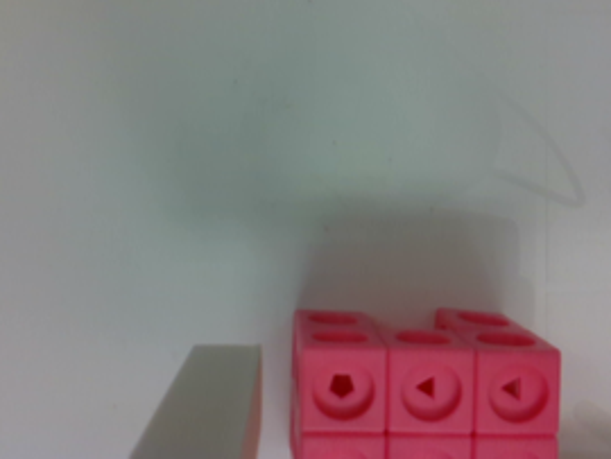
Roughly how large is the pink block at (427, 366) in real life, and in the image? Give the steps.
Real span ≈ 2.3 cm
Endpoints: (427, 331), (427, 432)
Span in pixels = 432 - 331 = 101 px
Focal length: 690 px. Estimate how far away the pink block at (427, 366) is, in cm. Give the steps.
Distance = focal length × real span / span in pixels = 690 × 2.3 / 101 = 15.7 cm
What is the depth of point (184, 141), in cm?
18.6
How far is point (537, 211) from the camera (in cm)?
19.2
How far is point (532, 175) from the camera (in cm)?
19.1
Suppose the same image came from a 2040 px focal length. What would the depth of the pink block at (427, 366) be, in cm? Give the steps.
Distance = focal length × real span / span in pixels = 2040 × 2.3 / 101 = 46.5 cm
